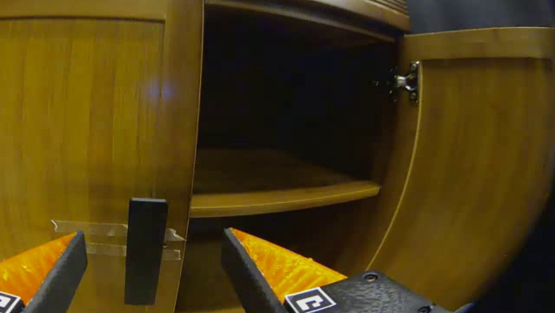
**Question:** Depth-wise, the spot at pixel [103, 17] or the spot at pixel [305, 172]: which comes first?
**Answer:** The spot at pixel [103, 17], I think.

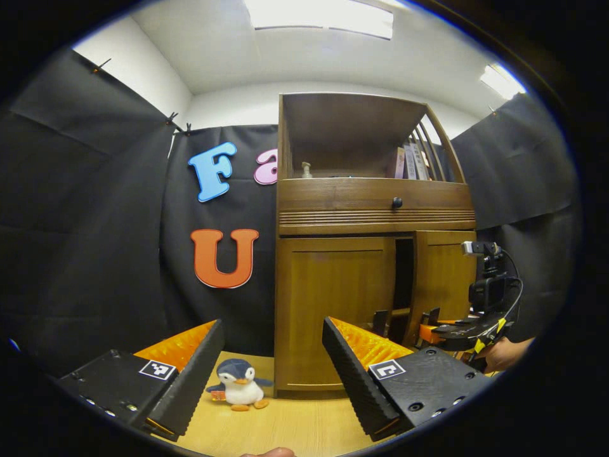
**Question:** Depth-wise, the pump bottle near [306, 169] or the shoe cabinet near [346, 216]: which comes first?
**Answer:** The shoe cabinet, I think.

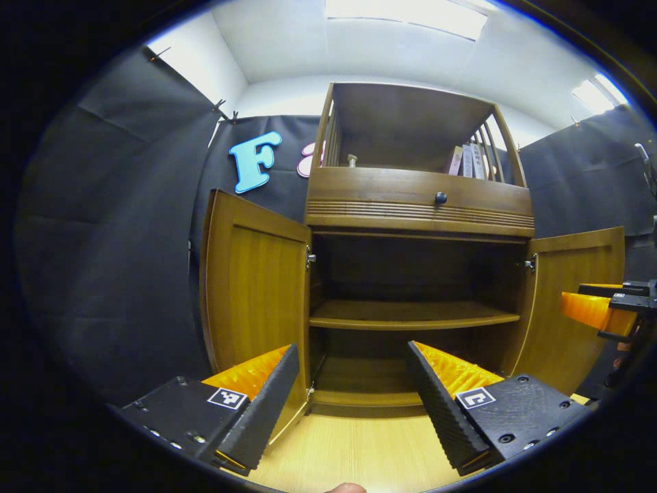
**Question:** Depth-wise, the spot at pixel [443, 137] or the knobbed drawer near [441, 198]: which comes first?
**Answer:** The knobbed drawer near [441, 198], I think.

